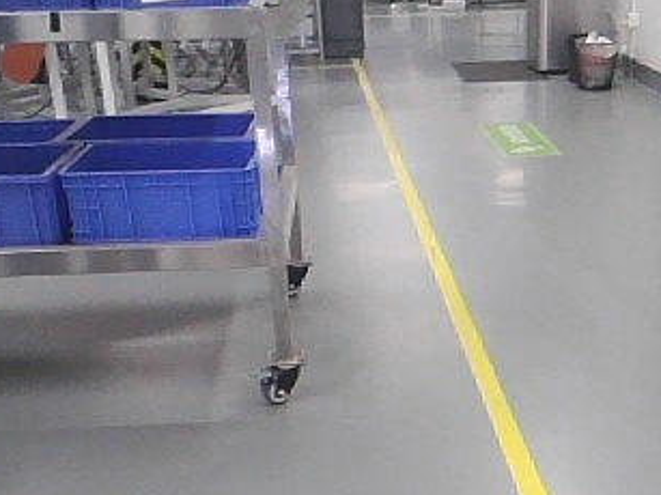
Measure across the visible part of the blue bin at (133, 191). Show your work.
True span ≈ 40.0 cm
Edges: (66, 193), (257, 188)
Span in pixels = √((257 − 66)² + (193 − 188)²) = 191 px
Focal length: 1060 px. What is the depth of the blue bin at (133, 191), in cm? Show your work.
Distance = focal length × true span ÷ span in pixels = 1060 × 40.0 ÷ 191 = 222.0 cm
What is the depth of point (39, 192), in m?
2.228
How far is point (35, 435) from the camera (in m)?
2.306
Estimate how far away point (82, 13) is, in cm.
205.9
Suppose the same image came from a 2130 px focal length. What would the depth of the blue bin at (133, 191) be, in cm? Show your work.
Distance = focal length × true span ÷ span in pixels = 2130 × 40.0 ÷ 191 = 446.1 cm
